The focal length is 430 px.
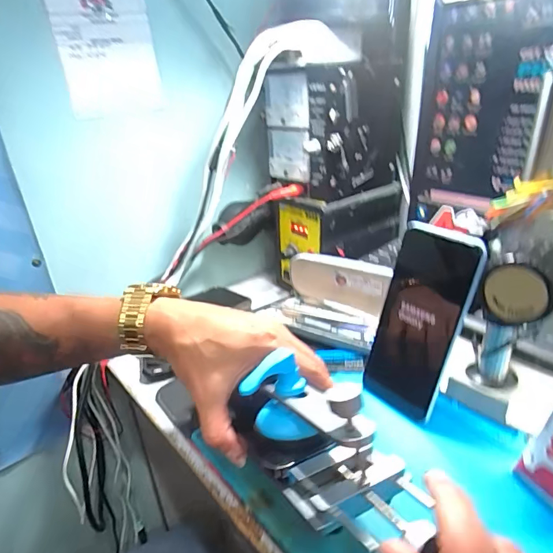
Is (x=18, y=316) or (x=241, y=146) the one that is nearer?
(x=18, y=316)

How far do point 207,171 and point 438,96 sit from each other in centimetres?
26.9

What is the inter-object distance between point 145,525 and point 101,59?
2.086 feet

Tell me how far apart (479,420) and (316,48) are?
1.407 feet

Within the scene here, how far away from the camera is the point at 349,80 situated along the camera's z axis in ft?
1.600

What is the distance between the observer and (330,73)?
1.569 feet

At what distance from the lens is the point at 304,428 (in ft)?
0.899

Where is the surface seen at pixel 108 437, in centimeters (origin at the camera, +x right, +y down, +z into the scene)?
(-21.4, 20.5, 53.1)

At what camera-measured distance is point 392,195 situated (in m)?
0.592

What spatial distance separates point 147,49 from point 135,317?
0.306 metres

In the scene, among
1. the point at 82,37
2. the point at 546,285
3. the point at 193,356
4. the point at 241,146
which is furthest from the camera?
the point at 241,146

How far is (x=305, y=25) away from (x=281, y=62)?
42 millimetres

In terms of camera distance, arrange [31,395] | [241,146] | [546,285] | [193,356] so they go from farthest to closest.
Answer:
[241,146] > [31,395] > [193,356] > [546,285]

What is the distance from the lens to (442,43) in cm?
48.2

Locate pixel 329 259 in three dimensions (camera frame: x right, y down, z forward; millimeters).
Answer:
(62, -18, 506)

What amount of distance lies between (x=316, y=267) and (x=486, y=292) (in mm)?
263

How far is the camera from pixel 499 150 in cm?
45.1

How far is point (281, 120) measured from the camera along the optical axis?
0.528 meters

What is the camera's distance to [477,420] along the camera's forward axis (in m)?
0.369

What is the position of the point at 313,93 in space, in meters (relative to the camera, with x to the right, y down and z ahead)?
(0.041, -0.202, 0.495)

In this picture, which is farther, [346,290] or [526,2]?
[346,290]

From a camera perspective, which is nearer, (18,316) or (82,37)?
(18,316)

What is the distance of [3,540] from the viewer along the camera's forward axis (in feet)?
1.809
